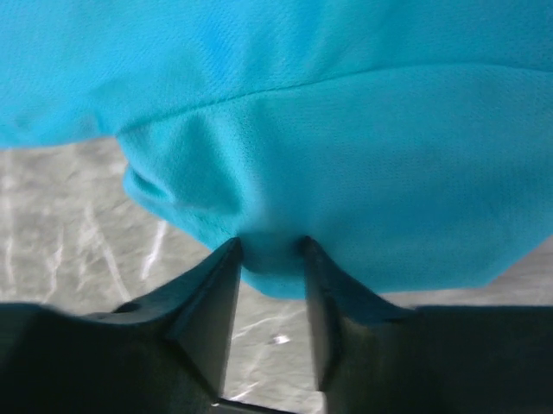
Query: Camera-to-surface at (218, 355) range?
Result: 107 millimetres
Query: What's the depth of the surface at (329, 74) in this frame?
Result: 112 millimetres
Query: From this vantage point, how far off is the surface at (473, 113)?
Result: 108 millimetres
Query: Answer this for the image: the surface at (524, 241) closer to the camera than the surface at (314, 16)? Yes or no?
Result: No
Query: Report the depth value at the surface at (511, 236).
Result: 124 millimetres
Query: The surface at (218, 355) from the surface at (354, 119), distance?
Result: 90 millimetres
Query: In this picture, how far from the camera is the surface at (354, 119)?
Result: 116 millimetres
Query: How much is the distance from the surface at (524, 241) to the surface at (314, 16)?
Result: 109 millimetres
